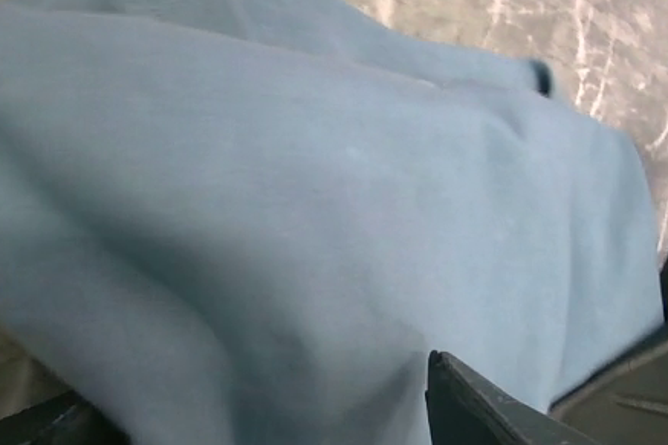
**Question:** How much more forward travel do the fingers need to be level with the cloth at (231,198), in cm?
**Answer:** 2.0

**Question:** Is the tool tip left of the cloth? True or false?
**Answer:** false

